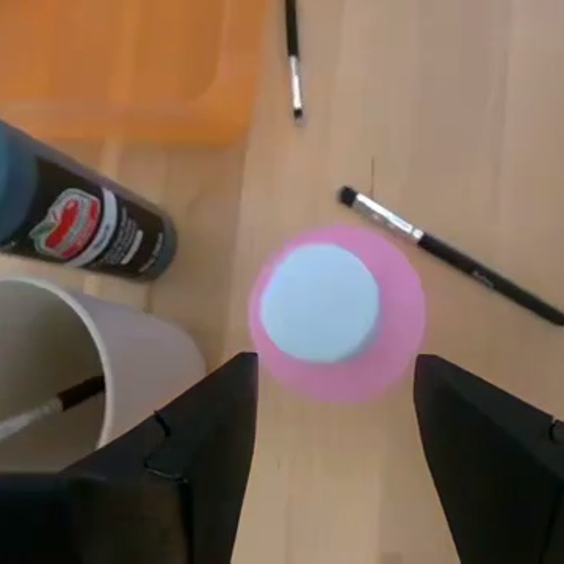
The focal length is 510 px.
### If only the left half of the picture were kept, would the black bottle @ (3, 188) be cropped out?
No

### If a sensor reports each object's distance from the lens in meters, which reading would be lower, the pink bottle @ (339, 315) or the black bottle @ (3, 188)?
The pink bottle

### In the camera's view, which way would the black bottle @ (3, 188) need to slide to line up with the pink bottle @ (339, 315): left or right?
Right

